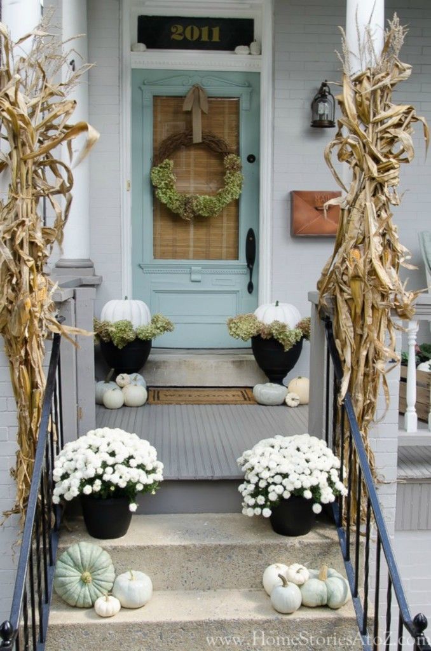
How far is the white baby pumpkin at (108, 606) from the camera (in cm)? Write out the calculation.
Edges: (93, 606), (120, 606)
Actual size ~ 11.1 cm
Size in the image = 120 - 93 = 27 px
Focal length ~ 690 px
Distance from the camera = focal length * actual size / size in the image = 690 * 11.1 / 27 = 283.7 cm
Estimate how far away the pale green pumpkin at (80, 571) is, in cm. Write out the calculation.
Edges: (84, 541), (84, 608)
Actual size ~ 28.5 cm
Size in the image = 608 - 541 = 67 px
Distance from the camera = focal length * actual size / size in the image = 690 * 28.5 / 67 = 293.5 cm
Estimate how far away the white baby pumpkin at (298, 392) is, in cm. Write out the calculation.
Edges: (300, 376), (300, 404)
Actual size ~ 19.7 cm
Size in the image = 404 - 376 = 28 px
Distance from the camera = focal length * actual size / size in the image = 690 * 19.7 / 28 = 485.5 cm
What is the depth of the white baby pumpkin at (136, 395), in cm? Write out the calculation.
Edges: (123, 395), (147, 395)
Actual size ~ 16.3 cm
Size in the image = 147 - 123 = 24 px
Distance from the camera = focal length * actual size / size in the image = 690 * 16.3 / 24 = 468.6 cm
